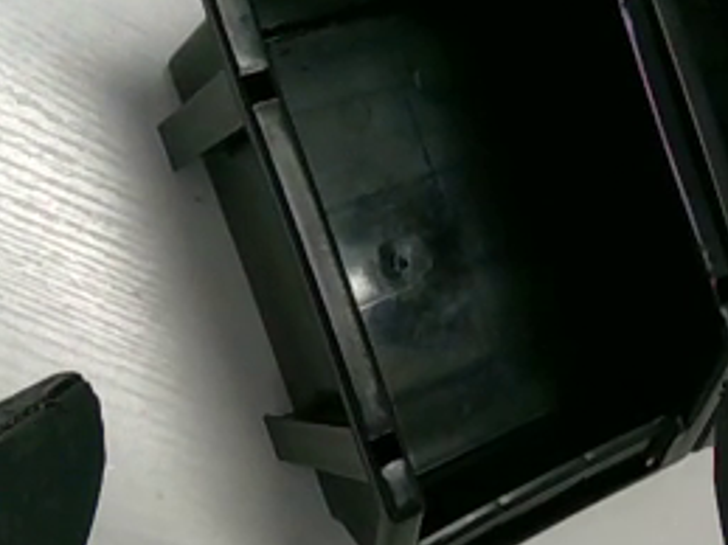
What distance is the point at 178,518 from the camera at? Roughly is fine. Tell me briefly. -> 318 mm, roughly.
What's the distance from my viewpoint to the point at 88,285? Roughly is fine. Tell me briefly. -> Its depth is about 314 mm.
Is distance camera to the point at 125,226 smaller than 800 mm? (Y/N) -> Y
How far is the point at 661,422 away from the point at 178,518? Roughly is fine. Tell me briefly. -> About 146 mm.
